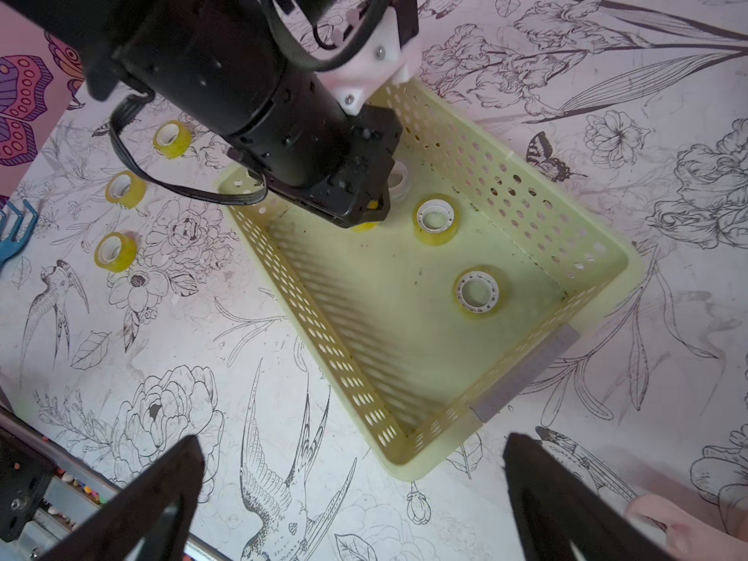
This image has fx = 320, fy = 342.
how far left or right do the fingers have to go to be in line with the pale yellow-green storage box located at <423, 367>
I need it in centimetres. Digits only. Positive means right. +6.1
Tell me the along-axis distance from the gripper's tips to the pale yellow-green storage box located at <423, 367>. I need it in centimetres. Digits only. 16.2
